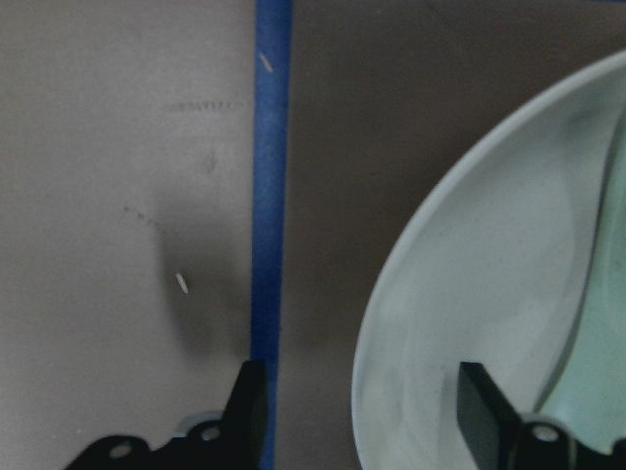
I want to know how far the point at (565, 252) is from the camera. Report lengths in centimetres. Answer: approx. 15.8 cm
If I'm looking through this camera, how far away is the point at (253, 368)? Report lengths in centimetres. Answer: approx. 14.4 cm
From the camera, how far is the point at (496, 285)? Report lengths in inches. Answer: approx. 6.3 in
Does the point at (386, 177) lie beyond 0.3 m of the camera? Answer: no
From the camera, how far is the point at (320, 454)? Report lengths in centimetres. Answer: approx. 18.9 cm
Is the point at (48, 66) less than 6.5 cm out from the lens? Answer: no
